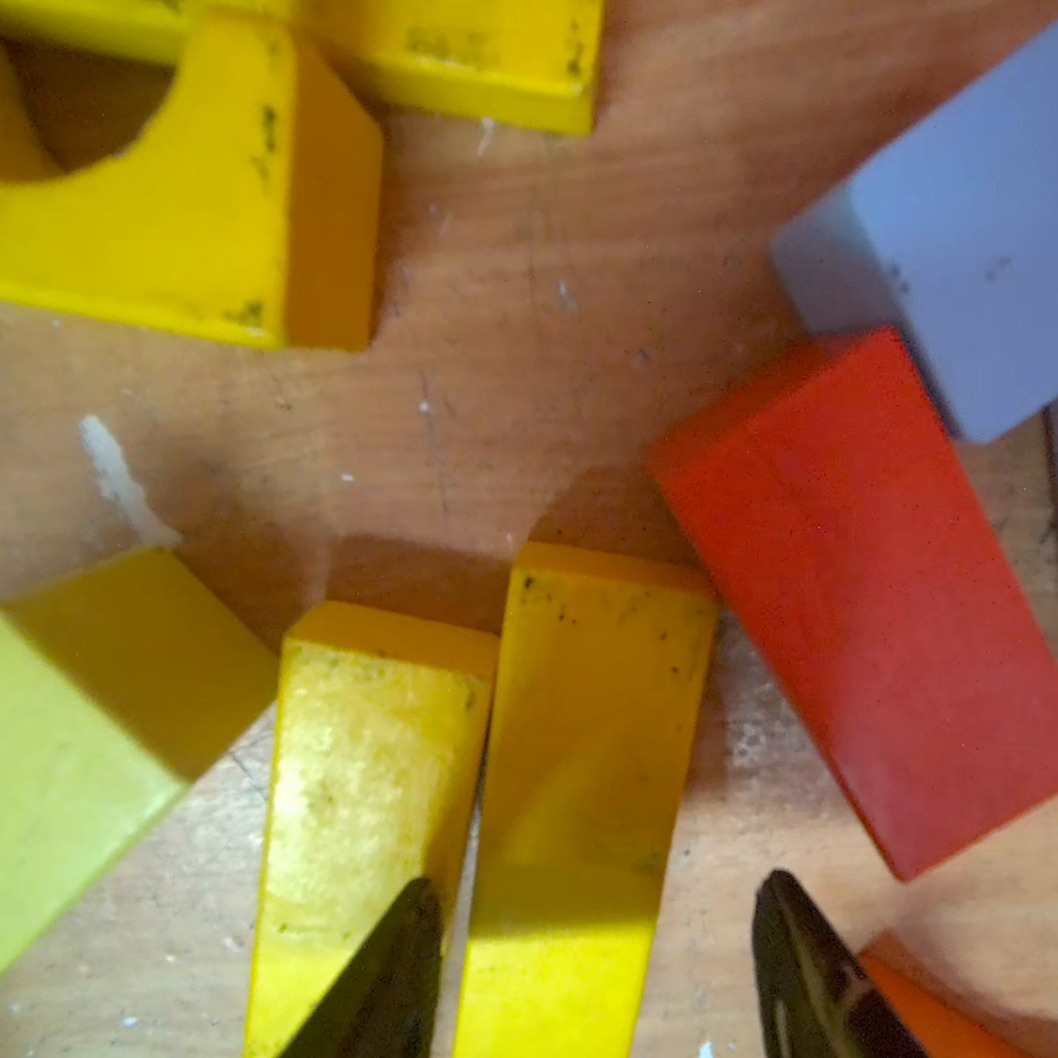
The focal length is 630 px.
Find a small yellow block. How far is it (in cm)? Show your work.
Position in the image: (382, 678)
Edges: (267, 843), (459, 871)
Size in the image = sqrt((459 - 267)^2 + (871 - 843)^2) = 194 px
Physical size ≈ 2.9 cm
Distance from the camera = focal length * physical size / size in the image = 630 * 2.9 / 194 = 9.4 cm
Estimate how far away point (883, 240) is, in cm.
6.4
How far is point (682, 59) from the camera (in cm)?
8.6
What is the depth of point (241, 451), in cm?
9.7
